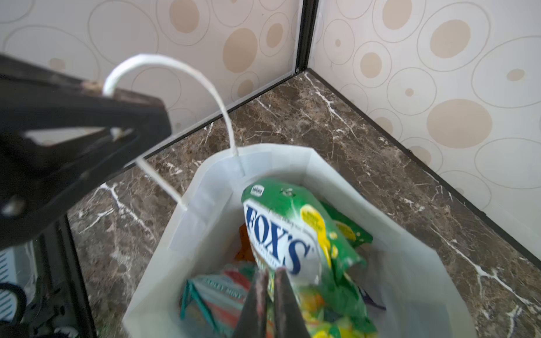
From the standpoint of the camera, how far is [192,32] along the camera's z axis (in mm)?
410

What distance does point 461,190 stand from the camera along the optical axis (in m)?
0.461

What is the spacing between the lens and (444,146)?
1.476 feet

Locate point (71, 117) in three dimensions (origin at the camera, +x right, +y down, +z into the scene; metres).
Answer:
(-0.073, -0.018, 0.072)

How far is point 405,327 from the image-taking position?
161mm

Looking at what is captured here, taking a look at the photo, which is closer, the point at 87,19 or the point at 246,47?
the point at 87,19

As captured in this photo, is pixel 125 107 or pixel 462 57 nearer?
pixel 125 107

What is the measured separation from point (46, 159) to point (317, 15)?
25.36 inches

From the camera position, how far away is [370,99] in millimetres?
539

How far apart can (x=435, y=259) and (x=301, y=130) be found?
1.355ft

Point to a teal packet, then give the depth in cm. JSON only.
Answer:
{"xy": [214, 294], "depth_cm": 17.8}

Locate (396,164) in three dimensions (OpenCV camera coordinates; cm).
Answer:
(30.7, -1.1, 47.6)

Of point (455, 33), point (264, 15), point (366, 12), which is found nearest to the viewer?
point (455, 33)

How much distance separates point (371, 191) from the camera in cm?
44.4

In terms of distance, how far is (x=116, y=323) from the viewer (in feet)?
1.101

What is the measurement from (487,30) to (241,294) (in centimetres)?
50.6

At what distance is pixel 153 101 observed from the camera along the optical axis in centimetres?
9.3

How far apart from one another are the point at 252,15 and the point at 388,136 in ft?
1.458
